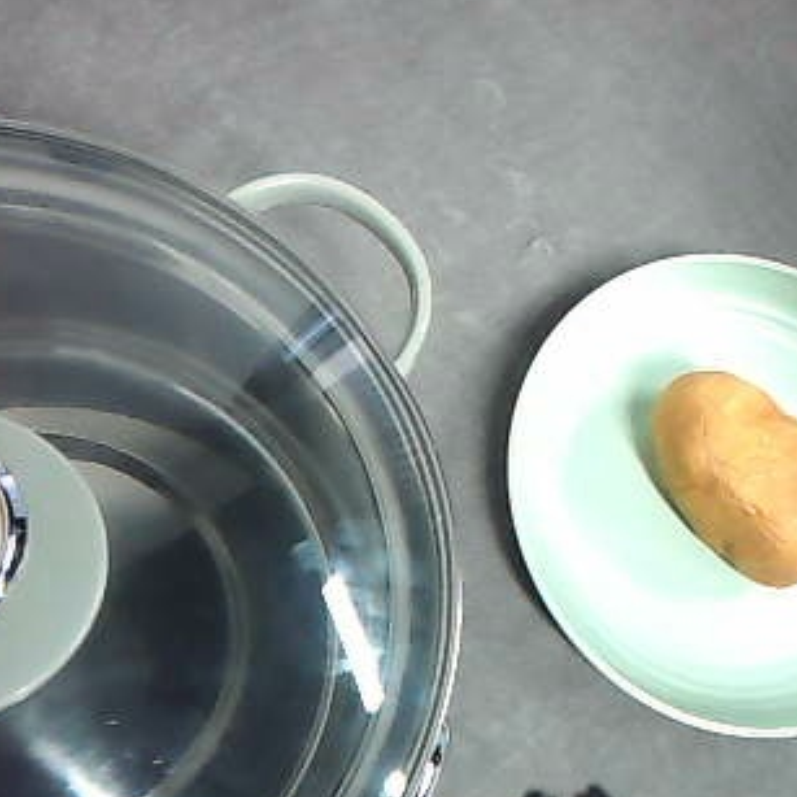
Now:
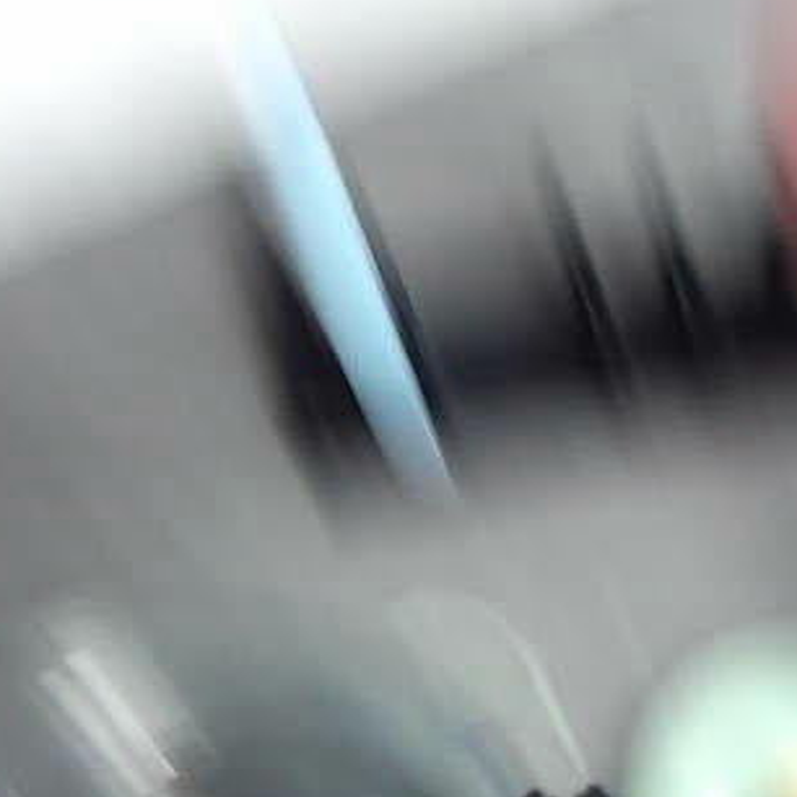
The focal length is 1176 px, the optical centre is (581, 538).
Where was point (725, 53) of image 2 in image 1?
out of view
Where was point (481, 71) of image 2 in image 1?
out of view
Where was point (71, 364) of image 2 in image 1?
out of view
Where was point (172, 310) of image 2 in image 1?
out of view
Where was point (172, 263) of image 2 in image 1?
out of view
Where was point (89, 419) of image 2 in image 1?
out of view
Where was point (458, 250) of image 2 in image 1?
out of view
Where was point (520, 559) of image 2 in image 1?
[384, 55]
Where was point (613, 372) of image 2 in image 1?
out of view
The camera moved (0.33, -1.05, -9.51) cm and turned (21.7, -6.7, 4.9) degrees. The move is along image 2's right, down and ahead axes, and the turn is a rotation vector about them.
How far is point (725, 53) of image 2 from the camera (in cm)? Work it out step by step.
Same point in image 1: out of view, so can't triangulate
Estimated depth ≈ 93.7 cm
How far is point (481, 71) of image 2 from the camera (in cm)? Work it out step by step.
Same point in image 1: out of view, so can't triangulate
Estimated depth ≈ 88.4 cm
